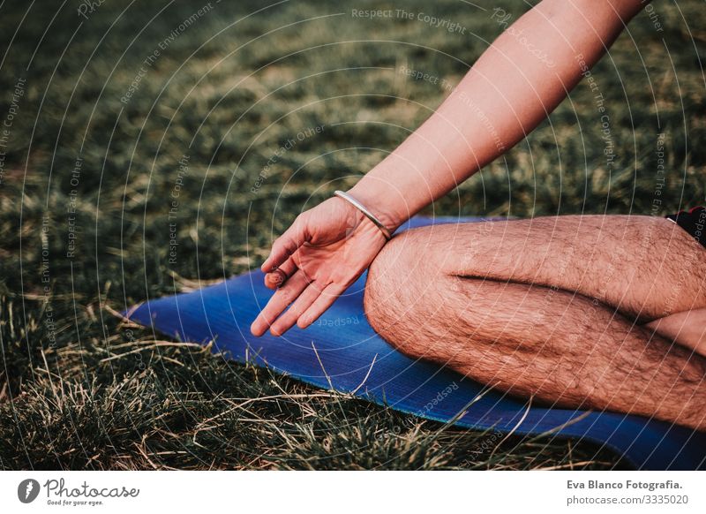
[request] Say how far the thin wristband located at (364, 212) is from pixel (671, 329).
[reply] Straight line: 28.9 cm.
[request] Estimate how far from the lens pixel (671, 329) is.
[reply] Approximately 83.7 cm.
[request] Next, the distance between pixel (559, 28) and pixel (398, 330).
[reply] Around 30.4 cm, point to point.
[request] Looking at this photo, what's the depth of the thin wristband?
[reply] It's roughly 87.7 cm from the lens.
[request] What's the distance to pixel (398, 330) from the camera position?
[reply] It's roughly 86.8 cm from the lens.
